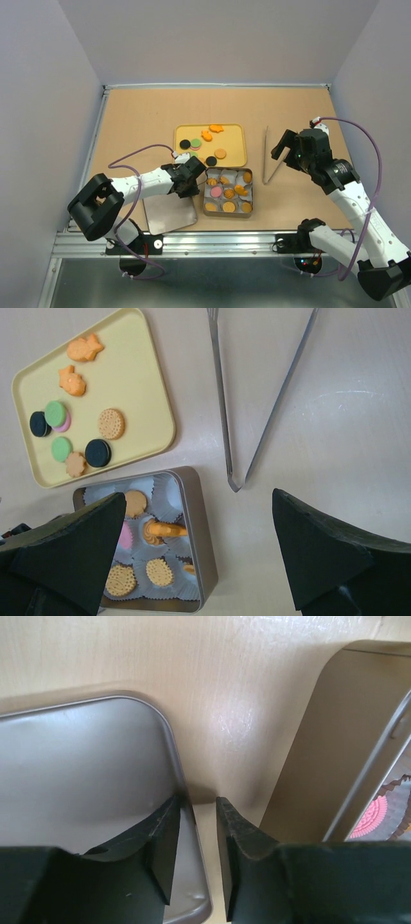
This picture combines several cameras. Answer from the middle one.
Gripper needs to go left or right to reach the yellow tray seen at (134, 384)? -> left
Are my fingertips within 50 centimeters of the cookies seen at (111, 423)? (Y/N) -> Y
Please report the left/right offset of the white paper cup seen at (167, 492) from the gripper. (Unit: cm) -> left: 4.8 centimeters
